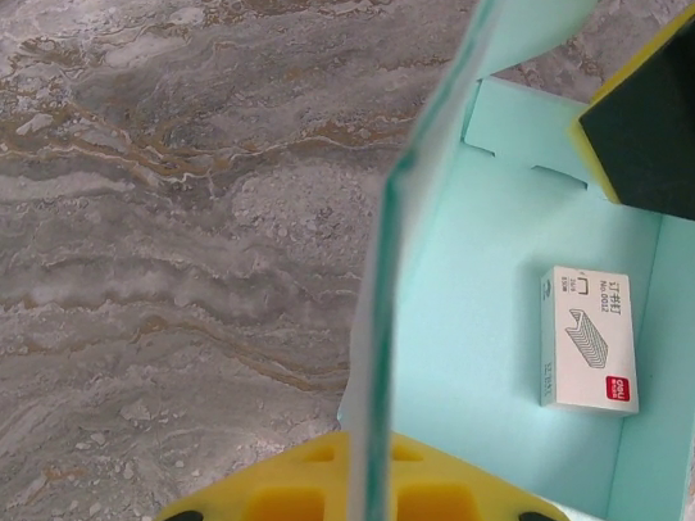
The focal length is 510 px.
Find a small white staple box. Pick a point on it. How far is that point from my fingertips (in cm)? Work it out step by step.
Where the fingertips would meet: pixel (359, 460), depth ≈ 9.3 cm
Small white staple box: pixel (586, 331), depth ≈ 19.3 cm
Ahead = object depth - fingertip depth = 19.3 - 9.3 = 10.0 cm
Right of the fingertips ≈ 8.9 cm
Down from the fingertips ≈ -1.2 cm
Total distance = √(ahead² + right² + down²) = √(10.0² + 8.9² + (-1.2)²) = 13.4 cm
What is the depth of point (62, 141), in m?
0.229
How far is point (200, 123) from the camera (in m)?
0.238
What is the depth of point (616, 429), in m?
0.198
